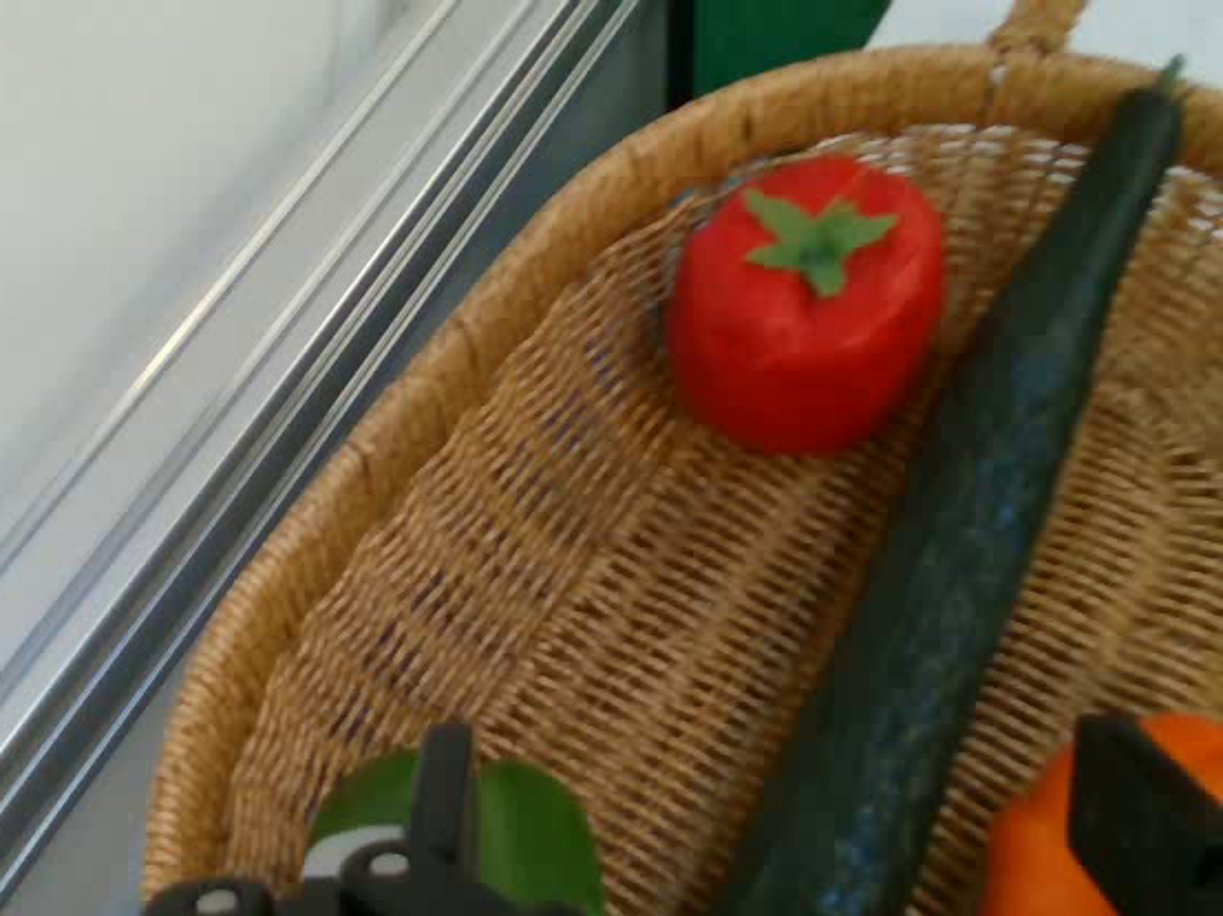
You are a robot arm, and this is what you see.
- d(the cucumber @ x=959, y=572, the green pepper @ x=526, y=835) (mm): 118
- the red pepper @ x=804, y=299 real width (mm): 68
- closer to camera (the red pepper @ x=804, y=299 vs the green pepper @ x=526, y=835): green pepper
